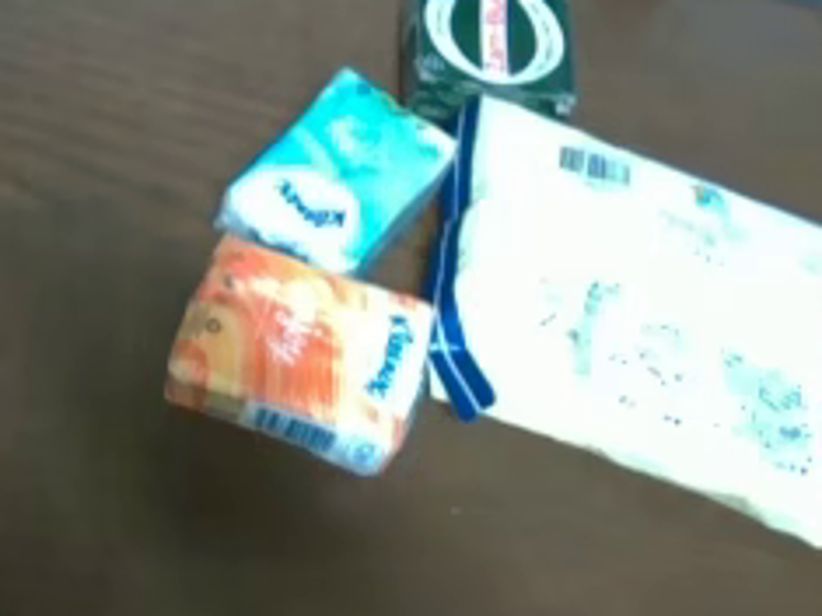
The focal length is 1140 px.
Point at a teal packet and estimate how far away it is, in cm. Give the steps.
Location: (334, 173)
Edges: (281, 135), (396, 232)
Span in pixels = √((396 - 281)² + (232 - 135)²) = 150 px
Real span ≈ 5.0 cm
Distance = focal length × real span / span in pixels = 1140 × 5.0 / 150 = 38.0 cm
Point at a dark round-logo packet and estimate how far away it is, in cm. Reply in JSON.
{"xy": [491, 40], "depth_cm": 42.7}
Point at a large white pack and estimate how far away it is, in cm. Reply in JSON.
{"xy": [746, 362], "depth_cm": 36.3}
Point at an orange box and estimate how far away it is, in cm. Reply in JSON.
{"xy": [299, 358], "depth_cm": 34.5}
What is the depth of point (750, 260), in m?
0.38
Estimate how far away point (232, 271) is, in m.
0.35
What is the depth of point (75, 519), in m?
0.34
